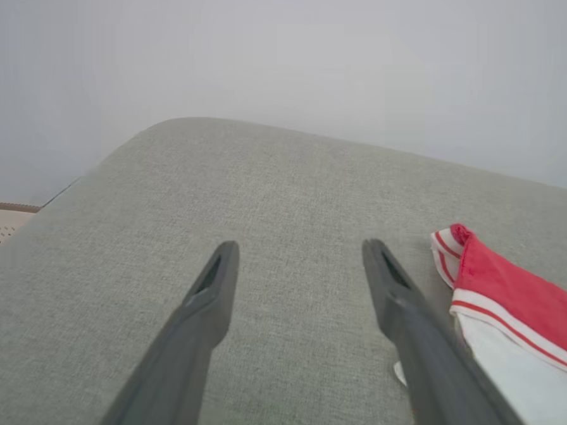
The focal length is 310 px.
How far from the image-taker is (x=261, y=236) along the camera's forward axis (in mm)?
262

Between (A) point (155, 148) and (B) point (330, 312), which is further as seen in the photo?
(A) point (155, 148)

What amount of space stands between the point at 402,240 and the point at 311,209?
0.086 metres

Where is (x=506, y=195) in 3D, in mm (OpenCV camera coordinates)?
(245, -18, 322)

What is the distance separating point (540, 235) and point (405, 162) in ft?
0.511

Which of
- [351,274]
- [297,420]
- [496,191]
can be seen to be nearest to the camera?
[297,420]

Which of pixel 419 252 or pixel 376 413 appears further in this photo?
pixel 419 252

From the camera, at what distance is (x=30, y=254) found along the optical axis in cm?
23.8

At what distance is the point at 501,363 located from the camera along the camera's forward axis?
191 mm

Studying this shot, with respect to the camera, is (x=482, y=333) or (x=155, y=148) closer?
(x=482, y=333)

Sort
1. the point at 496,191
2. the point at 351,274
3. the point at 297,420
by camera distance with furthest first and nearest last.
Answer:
the point at 496,191
the point at 351,274
the point at 297,420

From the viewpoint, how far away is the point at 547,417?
6.66 inches

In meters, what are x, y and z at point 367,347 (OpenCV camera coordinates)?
(0.053, 0.087, 0.198)

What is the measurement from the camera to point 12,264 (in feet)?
0.758

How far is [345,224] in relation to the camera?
275 mm

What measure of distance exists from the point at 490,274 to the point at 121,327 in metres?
0.269

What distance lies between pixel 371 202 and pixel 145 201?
214 mm

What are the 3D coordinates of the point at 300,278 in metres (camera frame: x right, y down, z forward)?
(0.012, 0.049, 0.233)

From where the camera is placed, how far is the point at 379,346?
0.198m

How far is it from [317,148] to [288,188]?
0.093m

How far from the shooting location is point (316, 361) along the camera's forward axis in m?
0.190

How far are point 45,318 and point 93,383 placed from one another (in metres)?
0.060

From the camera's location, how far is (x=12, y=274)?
22.4cm
